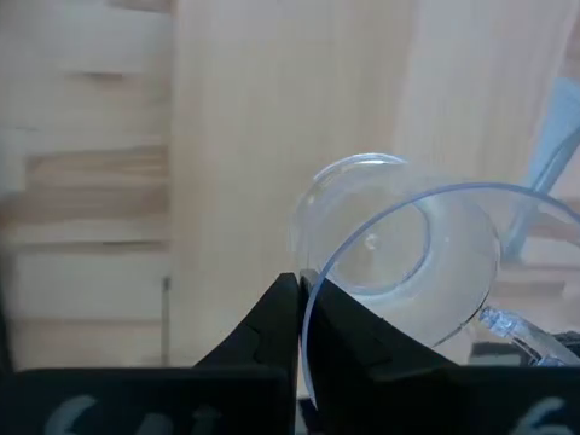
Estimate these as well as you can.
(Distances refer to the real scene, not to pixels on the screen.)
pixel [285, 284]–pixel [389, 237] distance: 2.7 inches
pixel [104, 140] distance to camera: 11.5 inches
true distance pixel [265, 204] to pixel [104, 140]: 6.9 inches
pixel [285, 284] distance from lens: 3.8 inches
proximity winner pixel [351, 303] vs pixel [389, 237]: pixel [351, 303]
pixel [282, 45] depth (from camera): 6.6 inches
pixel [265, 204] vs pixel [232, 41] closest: pixel [232, 41]
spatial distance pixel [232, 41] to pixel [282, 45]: 0.8 inches
